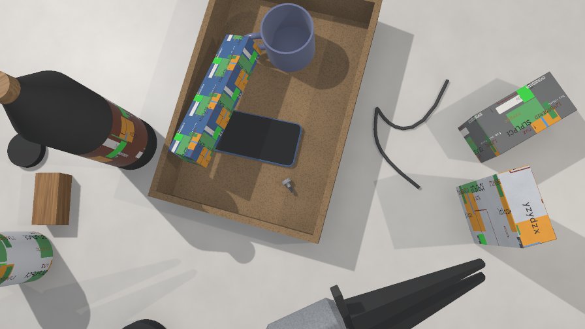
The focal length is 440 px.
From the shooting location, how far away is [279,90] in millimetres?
738

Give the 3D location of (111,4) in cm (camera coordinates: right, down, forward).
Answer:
(-32.1, -28.4, 78.8)

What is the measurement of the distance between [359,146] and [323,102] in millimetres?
93

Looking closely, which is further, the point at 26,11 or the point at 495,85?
the point at 26,11

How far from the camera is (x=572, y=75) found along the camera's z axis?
0.71 m

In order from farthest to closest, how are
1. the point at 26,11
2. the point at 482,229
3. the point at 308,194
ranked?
1. the point at 26,11
2. the point at 308,194
3. the point at 482,229

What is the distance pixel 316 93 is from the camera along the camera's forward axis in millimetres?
732

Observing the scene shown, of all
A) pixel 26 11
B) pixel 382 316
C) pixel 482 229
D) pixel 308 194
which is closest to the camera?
pixel 382 316

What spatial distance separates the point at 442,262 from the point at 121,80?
0.61 m

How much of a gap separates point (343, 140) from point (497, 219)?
0.23 m

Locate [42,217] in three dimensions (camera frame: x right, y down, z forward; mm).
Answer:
(-396, 84, 704)

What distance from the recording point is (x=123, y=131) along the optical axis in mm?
622

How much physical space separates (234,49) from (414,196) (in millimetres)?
359

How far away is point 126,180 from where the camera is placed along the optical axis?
74.0cm

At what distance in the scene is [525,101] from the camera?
2.052 feet

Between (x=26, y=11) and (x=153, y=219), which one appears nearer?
(x=153, y=219)

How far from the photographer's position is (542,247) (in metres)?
0.67

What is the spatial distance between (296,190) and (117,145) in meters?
0.28

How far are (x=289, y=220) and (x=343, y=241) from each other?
3.54 inches

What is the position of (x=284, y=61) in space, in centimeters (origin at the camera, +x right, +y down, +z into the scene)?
(-1.3, -16.1, 69.7)

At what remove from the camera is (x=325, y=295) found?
688mm

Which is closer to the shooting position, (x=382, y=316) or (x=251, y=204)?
(x=382, y=316)

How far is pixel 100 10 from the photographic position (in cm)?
78.8
